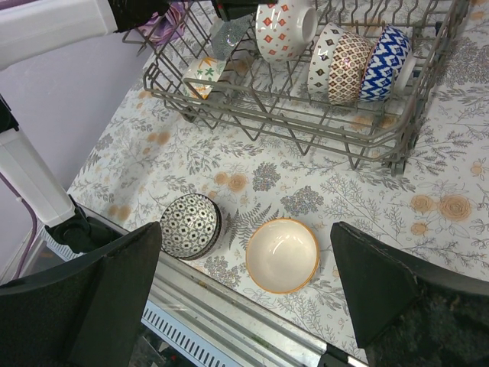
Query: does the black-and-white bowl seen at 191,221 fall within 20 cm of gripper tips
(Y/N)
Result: N.
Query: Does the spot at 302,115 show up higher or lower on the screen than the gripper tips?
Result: Higher.
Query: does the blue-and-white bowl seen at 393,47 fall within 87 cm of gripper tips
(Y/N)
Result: Y.
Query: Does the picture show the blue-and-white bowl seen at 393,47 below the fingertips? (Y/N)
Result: N.
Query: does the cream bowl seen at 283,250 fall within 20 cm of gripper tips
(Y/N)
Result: N.
